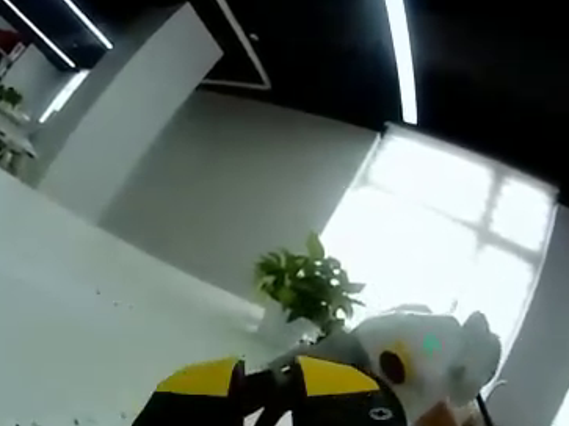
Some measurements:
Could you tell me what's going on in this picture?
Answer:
It's a tilted view of a bright room with a white surface, a leafy plant, a large window, a dark ceiling with strip lights, and yellow and black gripper fingers at the bottom.
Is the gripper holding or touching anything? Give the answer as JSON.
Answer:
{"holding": null, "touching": null, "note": "no object can be clearly seen in the gripper"}
Assess if point x=541, y=251 is at a larger distance from the camera than point x=513, y=387. Return a boolean.
Answer:
true
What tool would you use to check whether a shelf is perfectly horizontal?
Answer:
A spirit level
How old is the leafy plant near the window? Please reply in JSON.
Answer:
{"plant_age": null, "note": "can't tell from the photo"}
Which sits closer to the camera, point x=386, y=86 or the green potted plant near x=304, y=282, in this frame? Reply in plain English.
Answer:
The green potted plant near x=304, y=282 is the nearer one.
